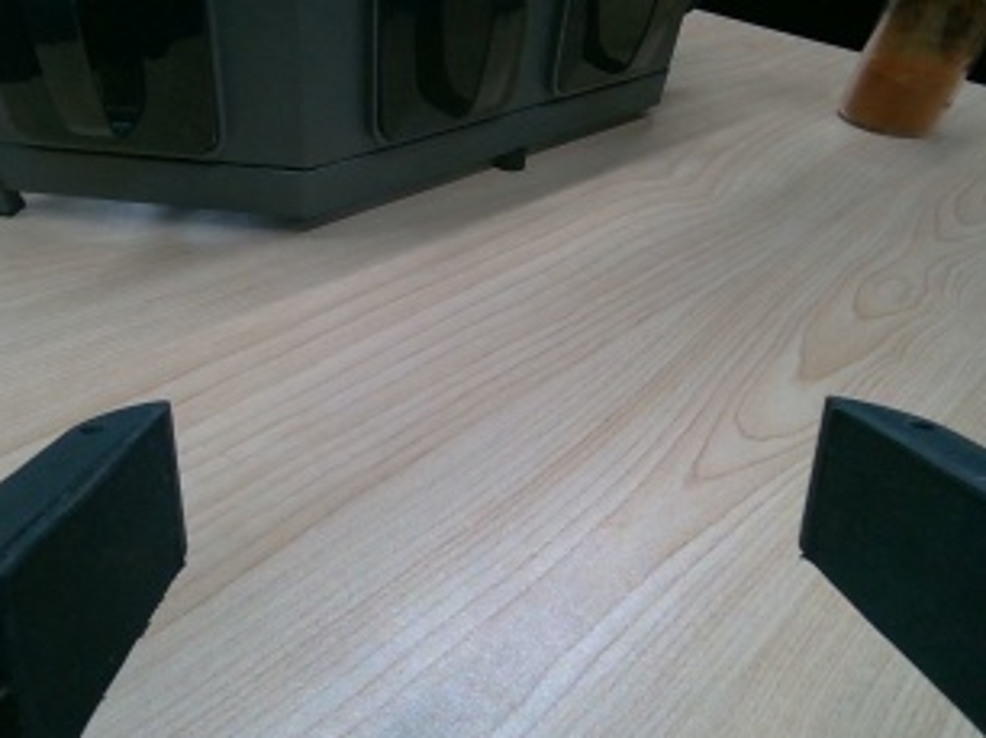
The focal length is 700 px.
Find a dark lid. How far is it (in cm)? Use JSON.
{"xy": [913, 82], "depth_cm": 41.9}
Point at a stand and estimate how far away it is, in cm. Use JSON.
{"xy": [301, 98], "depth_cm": 26.0}
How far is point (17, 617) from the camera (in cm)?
6.1
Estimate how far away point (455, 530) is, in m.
0.187
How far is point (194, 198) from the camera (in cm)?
29.2
